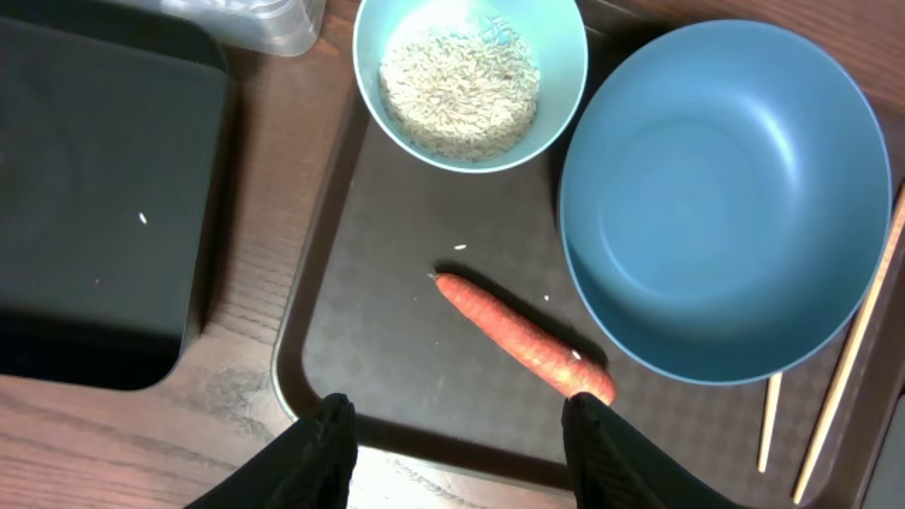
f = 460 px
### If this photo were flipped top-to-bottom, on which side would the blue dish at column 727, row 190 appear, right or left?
Right

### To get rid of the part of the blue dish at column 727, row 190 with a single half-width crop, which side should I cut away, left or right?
Right

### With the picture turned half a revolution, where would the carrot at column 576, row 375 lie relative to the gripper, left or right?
Left

